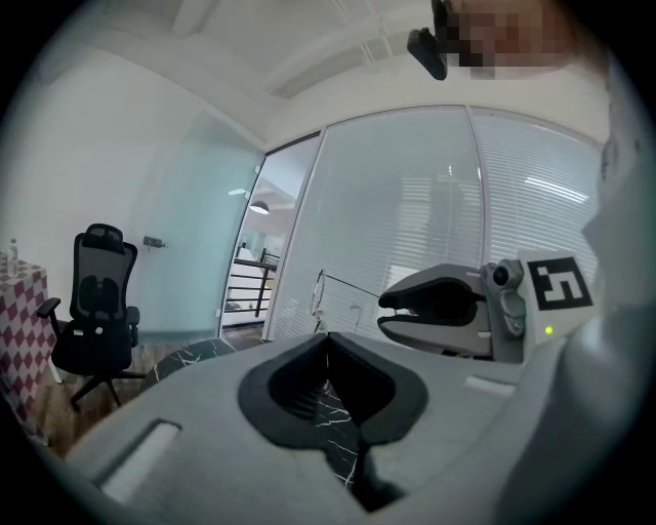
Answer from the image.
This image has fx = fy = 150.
distance camera the surface at (x=212, y=220)
(Unit: cm) Just the number. Answer: 137
quick check: the surface at (x=220, y=273) or the surface at (x=325, y=183) closer to cam? Answer: surface at (x=325, y=183)
So how much further back is the surface at (x=378, y=286) than the surface at (x=463, y=341), then (cm)? Just the number. Answer: 63
